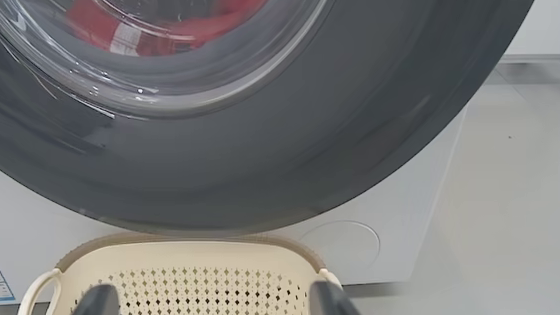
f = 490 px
In this image, which is closer: pixel (220, 241) or pixel (61, 13)? Pixel (61, 13)
In this image, which is closer: pixel (492, 143) or the clothes at (206, 29)? The clothes at (206, 29)
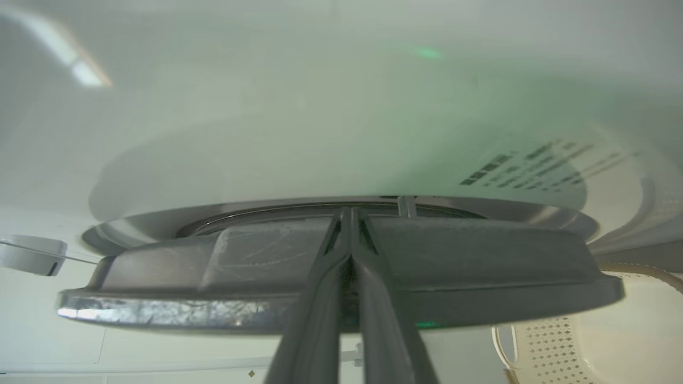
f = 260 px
In this image, which is closer: pixel (622, 328) or the basket at (539, 341)? Pixel (622, 328)
In this image, which is closer: pixel (538, 342) or pixel (602, 350)? Pixel (602, 350)
